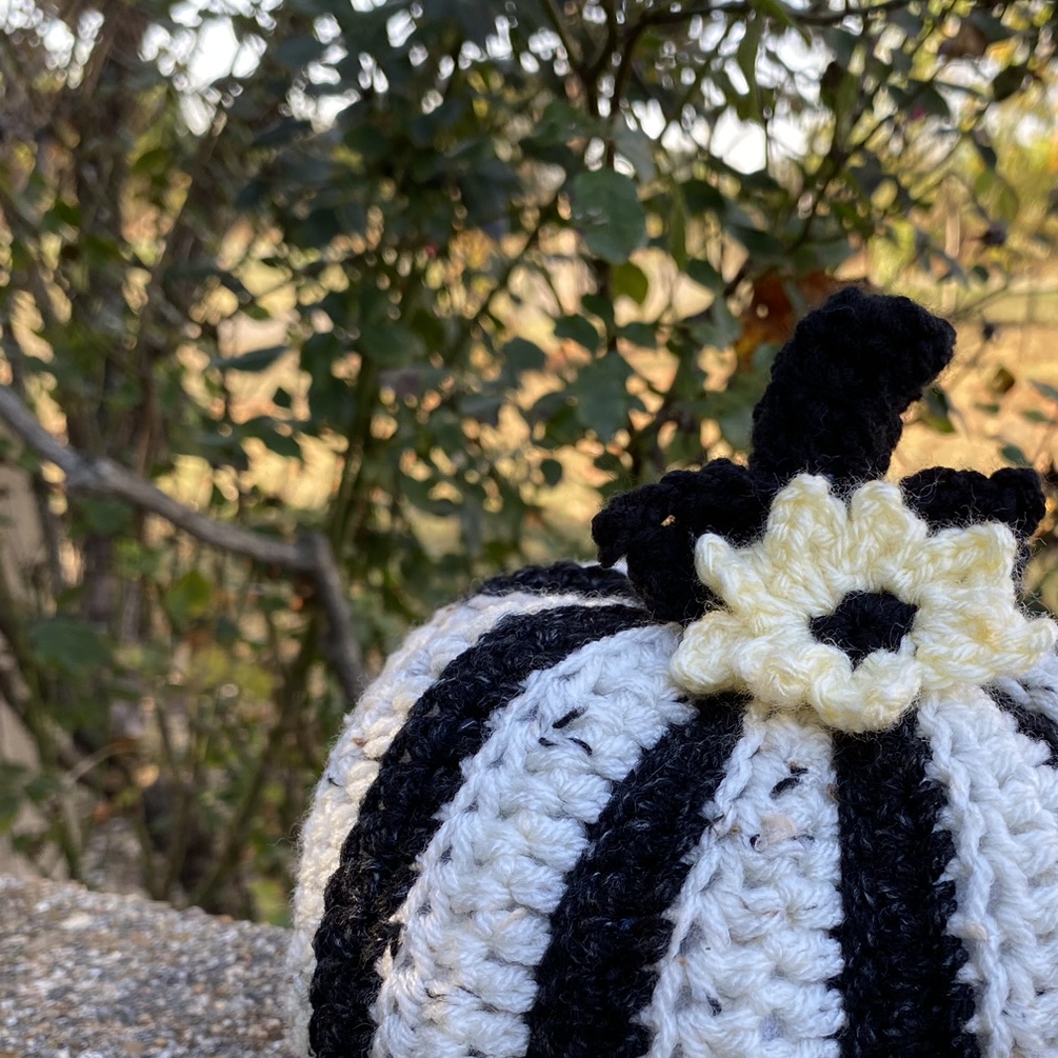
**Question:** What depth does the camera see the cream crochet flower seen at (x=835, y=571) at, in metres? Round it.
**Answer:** 0.40 m.

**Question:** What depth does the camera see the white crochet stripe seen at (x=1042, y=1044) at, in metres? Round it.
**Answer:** 0.37 m.

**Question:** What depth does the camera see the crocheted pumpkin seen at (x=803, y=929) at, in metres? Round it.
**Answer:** 0.37 m.

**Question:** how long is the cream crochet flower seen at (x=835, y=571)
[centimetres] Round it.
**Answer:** 6 cm.

